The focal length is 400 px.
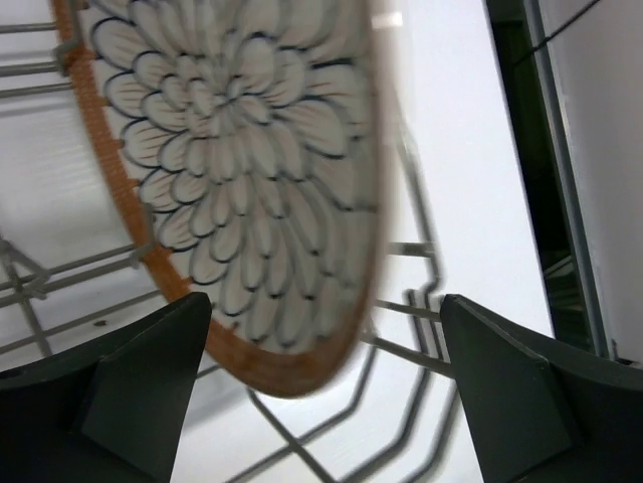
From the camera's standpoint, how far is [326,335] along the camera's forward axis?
117 mm

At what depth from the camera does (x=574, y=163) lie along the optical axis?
0.563 m

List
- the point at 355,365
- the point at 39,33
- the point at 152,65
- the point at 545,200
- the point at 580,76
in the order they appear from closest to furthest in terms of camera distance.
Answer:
the point at 152,65 < the point at 39,33 < the point at 355,365 < the point at 580,76 < the point at 545,200

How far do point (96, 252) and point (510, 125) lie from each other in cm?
39.7

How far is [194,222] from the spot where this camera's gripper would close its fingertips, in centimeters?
8.7

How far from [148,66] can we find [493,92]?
13.41 inches

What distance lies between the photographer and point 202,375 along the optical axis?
26.0 cm

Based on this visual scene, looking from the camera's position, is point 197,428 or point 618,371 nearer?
point 618,371

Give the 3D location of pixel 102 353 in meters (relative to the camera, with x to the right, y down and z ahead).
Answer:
(-0.051, 0.024, 0.088)

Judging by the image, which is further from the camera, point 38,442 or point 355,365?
point 355,365

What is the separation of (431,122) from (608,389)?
32.9 centimetres

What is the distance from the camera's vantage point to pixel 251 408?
279mm

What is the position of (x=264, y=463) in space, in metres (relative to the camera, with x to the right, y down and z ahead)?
(-0.046, 0.155, 0.280)

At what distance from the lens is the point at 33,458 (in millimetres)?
63

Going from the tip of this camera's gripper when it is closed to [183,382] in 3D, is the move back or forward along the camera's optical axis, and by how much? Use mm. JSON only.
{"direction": "back", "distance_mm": 24}

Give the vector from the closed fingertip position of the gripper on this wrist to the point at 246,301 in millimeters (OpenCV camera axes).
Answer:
(-31, 1, 12)

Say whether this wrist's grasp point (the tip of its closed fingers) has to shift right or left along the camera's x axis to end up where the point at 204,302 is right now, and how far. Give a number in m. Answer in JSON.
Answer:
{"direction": "left", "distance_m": 0.044}

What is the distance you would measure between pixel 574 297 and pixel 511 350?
0.654 meters

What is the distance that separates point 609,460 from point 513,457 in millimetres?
35

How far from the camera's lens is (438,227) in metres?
0.363

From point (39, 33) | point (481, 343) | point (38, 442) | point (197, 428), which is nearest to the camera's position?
point (38, 442)

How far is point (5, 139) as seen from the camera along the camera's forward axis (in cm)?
20.1

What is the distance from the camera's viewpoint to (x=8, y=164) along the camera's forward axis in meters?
0.201

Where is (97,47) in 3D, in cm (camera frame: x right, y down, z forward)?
(-11.1, -9.5, 18.7)

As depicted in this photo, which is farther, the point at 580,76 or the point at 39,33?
the point at 580,76

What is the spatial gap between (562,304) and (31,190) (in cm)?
72.6

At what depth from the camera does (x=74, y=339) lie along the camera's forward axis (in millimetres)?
216
